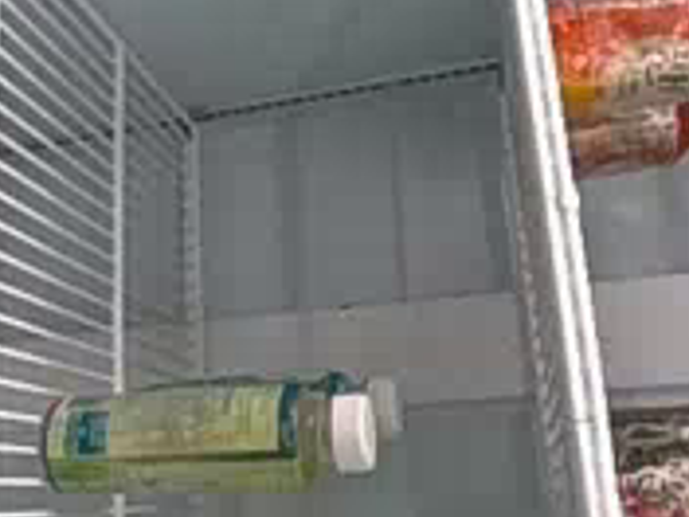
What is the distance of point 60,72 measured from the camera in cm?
57.4

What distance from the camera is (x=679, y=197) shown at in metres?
0.725

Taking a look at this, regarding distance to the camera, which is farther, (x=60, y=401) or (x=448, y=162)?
(x=448, y=162)

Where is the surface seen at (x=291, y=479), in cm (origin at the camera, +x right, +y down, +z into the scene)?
(-2.9, 11.5, 43.9)

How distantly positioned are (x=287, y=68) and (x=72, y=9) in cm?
20.2

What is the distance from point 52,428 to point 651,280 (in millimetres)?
464

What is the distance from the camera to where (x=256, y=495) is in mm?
722

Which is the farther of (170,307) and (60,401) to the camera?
(170,307)

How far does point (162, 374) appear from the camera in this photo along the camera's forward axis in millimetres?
710

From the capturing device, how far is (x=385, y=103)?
76.9 cm

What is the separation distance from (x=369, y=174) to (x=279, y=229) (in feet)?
0.307

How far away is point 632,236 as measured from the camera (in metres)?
0.722

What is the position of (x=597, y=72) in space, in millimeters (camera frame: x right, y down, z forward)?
(125, -94, 451)

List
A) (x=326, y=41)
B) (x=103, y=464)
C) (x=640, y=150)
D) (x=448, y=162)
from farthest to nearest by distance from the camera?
(x=448, y=162), (x=326, y=41), (x=640, y=150), (x=103, y=464)

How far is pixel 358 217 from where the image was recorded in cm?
76.0

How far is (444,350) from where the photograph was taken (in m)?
0.704

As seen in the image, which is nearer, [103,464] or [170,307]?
[103,464]

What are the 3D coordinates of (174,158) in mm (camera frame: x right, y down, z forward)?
(-154, -89, 751)

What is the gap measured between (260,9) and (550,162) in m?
0.327

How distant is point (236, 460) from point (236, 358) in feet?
0.972

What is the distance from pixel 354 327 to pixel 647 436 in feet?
1.120

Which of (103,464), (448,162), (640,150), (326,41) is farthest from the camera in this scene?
(448,162)

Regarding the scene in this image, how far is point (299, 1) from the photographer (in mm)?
623
